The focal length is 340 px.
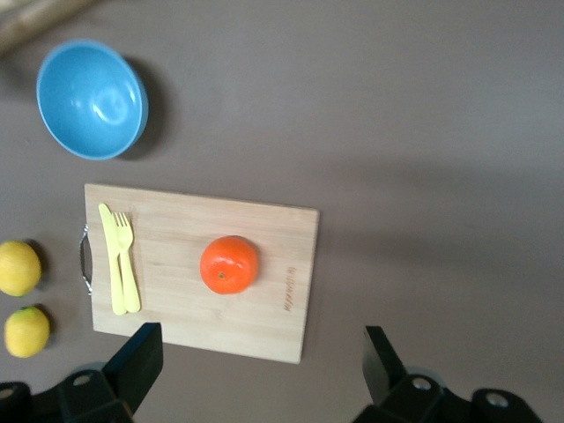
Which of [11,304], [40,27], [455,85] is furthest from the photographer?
[11,304]

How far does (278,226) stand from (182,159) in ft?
0.525

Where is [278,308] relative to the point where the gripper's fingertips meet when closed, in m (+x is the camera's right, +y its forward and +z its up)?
(0.001, 0.333, -0.074)

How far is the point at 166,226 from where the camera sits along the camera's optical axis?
0.482m

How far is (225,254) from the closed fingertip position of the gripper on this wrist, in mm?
274

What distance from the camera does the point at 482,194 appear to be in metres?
0.439

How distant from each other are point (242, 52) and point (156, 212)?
0.243 metres

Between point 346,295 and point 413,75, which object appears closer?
point 413,75

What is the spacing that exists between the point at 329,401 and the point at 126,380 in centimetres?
50.1

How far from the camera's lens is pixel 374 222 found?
1.518 feet

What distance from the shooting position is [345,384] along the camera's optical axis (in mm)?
529

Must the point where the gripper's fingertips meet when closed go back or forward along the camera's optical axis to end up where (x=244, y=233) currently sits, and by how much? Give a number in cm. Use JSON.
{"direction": "forward", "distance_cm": 30.8}

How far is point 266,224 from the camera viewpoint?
465 mm

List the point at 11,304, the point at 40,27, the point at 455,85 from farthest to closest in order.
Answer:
the point at 11,304 → the point at 40,27 → the point at 455,85

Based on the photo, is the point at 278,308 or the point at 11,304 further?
the point at 11,304

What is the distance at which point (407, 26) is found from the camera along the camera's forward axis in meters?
0.401

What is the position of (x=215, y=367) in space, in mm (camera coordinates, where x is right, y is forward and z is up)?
(-111, 545, -245)

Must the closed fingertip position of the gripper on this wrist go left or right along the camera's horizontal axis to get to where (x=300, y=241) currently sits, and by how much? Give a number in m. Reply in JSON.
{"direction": "right", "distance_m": 0.031}

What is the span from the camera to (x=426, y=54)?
0.406m

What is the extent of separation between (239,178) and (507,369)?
476mm

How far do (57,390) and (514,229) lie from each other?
19.97 inches

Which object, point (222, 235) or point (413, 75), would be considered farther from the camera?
point (222, 235)

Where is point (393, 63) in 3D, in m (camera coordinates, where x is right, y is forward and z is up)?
(0.132, 0.412, 0.184)

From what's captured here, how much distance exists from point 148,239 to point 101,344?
0.217 metres

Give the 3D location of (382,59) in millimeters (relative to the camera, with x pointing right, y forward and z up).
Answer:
(119, 412, 189)

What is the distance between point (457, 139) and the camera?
0.426m

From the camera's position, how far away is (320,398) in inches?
21.28
